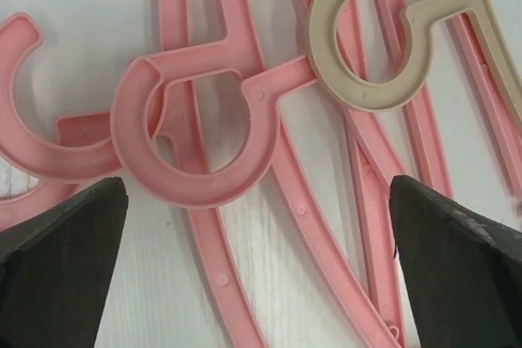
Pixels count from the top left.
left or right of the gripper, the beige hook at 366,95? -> It's right for the beige hook at 366,95.
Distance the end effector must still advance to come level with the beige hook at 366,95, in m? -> The beige hook at 366,95 is 0.089 m ahead.
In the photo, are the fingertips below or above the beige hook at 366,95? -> In the photo, the fingertips are below the beige hook at 366,95.
